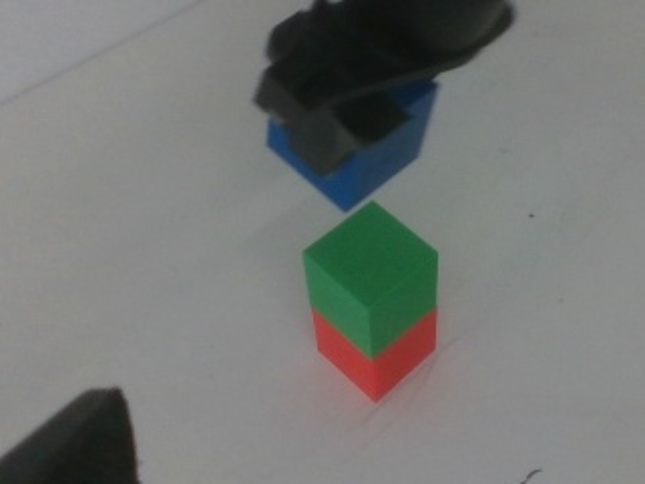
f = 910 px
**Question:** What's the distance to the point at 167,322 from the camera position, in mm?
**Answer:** 588 mm or so.

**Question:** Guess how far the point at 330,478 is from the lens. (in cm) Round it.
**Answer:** Around 51 cm.

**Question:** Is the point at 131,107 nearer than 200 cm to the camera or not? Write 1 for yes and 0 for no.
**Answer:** 1

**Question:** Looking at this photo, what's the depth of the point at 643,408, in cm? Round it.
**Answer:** Its depth is about 52 cm.

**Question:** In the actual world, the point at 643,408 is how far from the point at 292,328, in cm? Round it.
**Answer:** About 22 cm, straight-line.

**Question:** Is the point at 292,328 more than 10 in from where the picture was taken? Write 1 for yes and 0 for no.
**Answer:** 1

